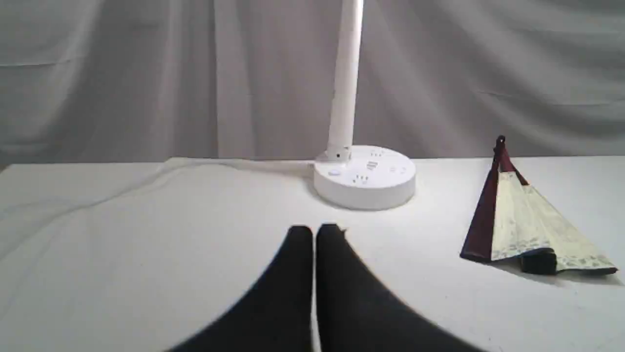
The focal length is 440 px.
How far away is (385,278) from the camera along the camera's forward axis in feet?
1.47

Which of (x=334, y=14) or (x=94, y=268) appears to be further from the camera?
(x=334, y=14)

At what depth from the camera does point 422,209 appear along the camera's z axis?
571 millimetres

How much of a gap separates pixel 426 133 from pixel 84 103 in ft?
3.74

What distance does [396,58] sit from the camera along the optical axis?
4.786 feet

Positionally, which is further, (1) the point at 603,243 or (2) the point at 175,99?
(2) the point at 175,99

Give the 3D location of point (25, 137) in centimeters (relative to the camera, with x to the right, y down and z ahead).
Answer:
(-93.6, -4.4, 147.1)

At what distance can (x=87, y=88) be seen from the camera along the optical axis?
4.619ft

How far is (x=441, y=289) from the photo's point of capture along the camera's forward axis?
17.13 inches

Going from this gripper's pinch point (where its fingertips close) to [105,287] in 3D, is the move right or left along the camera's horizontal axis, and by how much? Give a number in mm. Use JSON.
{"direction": "left", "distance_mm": 201}

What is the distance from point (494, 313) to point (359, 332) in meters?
0.40

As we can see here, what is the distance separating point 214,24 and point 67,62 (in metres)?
0.48

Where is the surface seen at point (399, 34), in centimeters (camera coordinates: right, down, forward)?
(30.1, -37.7, 143.8)

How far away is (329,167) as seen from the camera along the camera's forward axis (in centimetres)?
61.4

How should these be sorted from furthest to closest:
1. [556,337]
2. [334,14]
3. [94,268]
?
1. [334,14]
2. [94,268]
3. [556,337]

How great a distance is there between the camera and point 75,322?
396 millimetres

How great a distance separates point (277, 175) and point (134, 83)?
0.92 meters

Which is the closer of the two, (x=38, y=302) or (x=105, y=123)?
(x=38, y=302)

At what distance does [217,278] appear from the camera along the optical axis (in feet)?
1.48

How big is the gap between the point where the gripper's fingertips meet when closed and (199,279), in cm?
35.9

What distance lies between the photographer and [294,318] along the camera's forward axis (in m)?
0.07

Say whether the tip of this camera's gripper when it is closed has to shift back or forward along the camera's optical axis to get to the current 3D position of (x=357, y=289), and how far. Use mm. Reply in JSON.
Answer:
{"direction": "back", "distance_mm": 40}

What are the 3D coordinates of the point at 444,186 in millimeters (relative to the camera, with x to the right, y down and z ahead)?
(196, 52, 630)

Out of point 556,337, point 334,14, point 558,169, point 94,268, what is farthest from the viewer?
point 334,14

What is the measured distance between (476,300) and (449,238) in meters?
0.10

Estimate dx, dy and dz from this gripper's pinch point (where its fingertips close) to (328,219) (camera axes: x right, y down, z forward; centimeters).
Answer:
(2.5, 5.7, 42.8)

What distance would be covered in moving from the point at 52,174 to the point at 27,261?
22.8 centimetres
